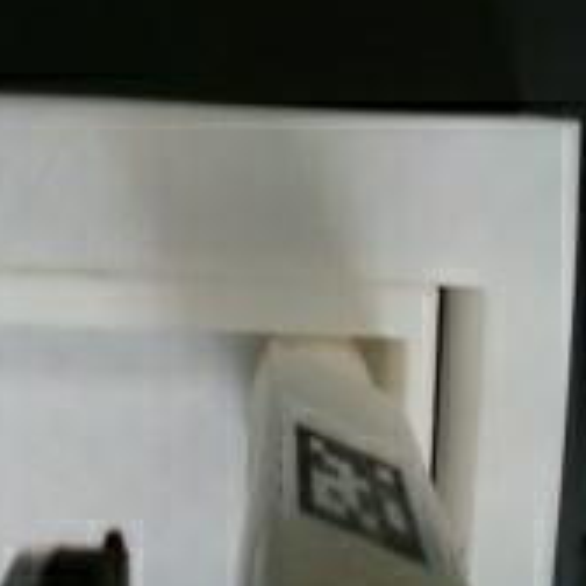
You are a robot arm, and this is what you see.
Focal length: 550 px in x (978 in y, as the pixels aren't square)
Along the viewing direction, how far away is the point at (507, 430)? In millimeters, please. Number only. 122
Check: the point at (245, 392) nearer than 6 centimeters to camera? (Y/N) N.
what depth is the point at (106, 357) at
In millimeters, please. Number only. 144
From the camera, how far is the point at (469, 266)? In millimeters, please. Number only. 117
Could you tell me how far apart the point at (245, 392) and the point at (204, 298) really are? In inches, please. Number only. 1.3
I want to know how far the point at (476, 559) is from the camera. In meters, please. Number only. 0.126
